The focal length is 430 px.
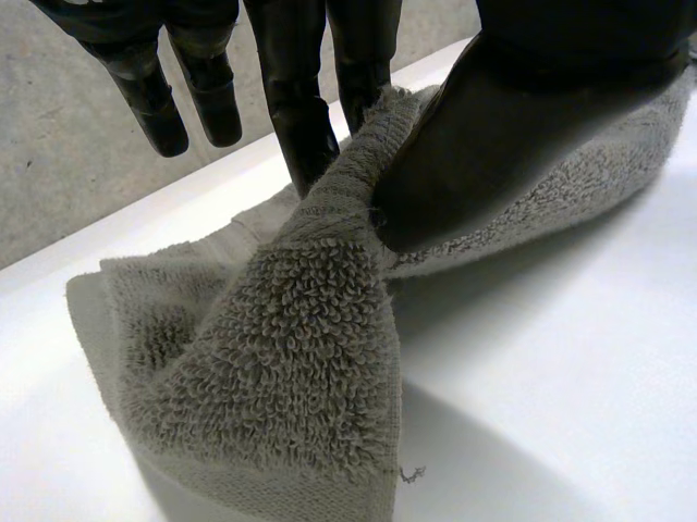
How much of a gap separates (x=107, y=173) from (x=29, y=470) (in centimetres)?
43.5

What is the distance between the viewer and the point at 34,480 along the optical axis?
10.09 inches

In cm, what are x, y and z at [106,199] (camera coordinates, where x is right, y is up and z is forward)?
(-34.2, 9.2, 59.6)

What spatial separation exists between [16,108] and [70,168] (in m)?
0.085

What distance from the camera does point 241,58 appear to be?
0.667 meters

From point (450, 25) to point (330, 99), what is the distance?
36.7 centimetres

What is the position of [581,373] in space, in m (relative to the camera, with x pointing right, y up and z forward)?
(0.116, -0.055, 0.213)

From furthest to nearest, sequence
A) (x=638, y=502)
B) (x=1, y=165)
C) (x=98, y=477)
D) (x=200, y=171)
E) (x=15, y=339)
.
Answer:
1. (x=200, y=171)
2. (x=1, y=165)
3. (x=15, y=339)
4. (x=98, y=477)
5. (x=638, y=502)

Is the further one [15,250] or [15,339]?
[15,250]

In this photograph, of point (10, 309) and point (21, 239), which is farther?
point (21, 239)

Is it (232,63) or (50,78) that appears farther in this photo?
(232,63)

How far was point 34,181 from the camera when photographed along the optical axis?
1.774 ft

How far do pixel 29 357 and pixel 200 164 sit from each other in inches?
15.19

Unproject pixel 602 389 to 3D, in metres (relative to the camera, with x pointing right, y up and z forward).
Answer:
(0.122, -0.060, 0.204)

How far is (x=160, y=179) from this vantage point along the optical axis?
2.083ft

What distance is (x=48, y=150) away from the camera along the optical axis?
1.782 feet

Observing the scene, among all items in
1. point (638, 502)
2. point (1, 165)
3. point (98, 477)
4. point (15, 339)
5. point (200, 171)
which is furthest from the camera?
point (200, 171)

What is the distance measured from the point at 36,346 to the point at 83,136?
1.038 ft

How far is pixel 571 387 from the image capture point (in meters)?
0.209

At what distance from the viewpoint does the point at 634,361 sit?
0.692ft

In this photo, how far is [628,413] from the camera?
19.2cm

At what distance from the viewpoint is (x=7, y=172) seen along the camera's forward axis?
523 millimetres

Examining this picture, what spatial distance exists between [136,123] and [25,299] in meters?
0.280
